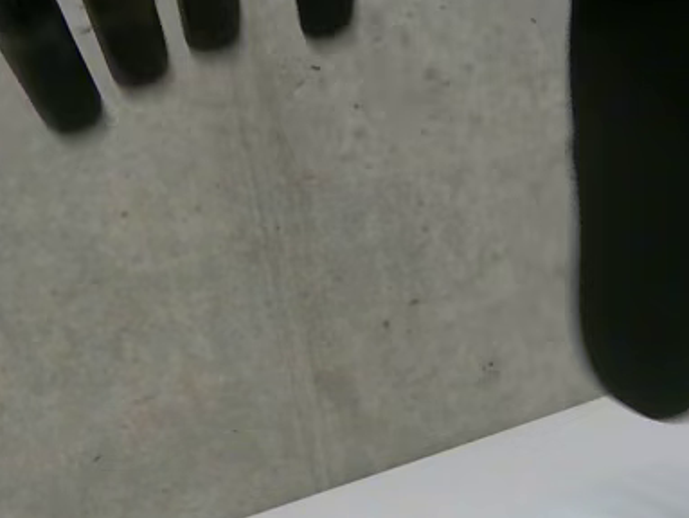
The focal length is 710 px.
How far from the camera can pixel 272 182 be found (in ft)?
2.310

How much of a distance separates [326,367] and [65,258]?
27.7 cm

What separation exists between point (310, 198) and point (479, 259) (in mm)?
205

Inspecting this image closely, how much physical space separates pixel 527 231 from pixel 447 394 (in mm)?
206

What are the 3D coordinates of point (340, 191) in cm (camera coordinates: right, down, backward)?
(-0.4, -6.9, -72.8)

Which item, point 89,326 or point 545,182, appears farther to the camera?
point 545,182

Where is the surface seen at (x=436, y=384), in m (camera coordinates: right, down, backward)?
(0.100, 0.136, -0.771)

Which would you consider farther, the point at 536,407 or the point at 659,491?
the point at 536,407

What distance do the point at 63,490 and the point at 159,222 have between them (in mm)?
264

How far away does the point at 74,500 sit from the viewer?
25.66 inches

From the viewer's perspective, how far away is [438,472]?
720 millimetres

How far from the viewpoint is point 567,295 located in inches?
32.61

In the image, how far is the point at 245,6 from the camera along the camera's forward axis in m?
0.688

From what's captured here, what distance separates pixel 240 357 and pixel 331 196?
0.186 m

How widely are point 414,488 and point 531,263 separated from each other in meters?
0.287

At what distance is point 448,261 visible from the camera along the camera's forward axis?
2.531 ft

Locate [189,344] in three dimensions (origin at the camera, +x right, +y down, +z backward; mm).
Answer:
(-150, 83, -682)

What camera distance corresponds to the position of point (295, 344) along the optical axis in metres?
0.718

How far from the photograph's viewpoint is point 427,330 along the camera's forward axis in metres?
0.766

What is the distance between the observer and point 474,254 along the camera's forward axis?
78.2 cm
